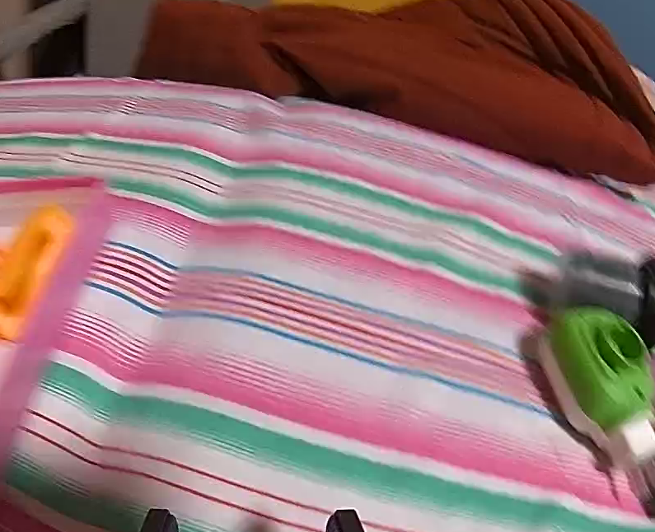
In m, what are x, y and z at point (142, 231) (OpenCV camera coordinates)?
(-0.098, -0.021, 0.261)

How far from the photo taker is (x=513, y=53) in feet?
1.659

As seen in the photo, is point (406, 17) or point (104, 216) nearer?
point (104, 216)

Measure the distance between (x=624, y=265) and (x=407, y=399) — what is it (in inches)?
5.91

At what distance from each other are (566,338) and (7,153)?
1.244 ft

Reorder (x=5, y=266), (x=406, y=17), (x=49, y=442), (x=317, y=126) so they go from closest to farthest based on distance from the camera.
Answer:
(x=49, y=442) → (x=5, y=266) → (x=317, y=126) → (x=406, y=17)

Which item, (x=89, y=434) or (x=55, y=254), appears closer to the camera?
(x=89, y=434)

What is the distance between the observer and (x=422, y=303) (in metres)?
0.250

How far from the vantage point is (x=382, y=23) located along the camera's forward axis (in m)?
0.517

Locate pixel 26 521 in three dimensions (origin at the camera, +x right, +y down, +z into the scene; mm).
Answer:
(-106, 87, 138)

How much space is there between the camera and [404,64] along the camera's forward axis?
0.403m

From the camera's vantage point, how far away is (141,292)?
9.09 inches

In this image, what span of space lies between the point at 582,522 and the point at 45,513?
0.214m

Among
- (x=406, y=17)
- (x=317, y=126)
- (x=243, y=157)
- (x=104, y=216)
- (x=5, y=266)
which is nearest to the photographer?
(x=5, y=266)

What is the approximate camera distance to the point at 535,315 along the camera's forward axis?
26.1 centimetres

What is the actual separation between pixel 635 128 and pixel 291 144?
12.04 inches

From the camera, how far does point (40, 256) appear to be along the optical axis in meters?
0.194

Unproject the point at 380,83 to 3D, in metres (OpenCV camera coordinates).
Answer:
(0.046, -0.152, 0.398)

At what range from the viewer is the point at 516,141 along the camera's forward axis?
39.0 centimetres

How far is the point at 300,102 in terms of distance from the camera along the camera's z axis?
1.366ft

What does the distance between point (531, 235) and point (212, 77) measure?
29.6cm

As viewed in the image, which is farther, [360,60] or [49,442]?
[360,60]

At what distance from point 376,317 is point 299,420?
69 millimetres
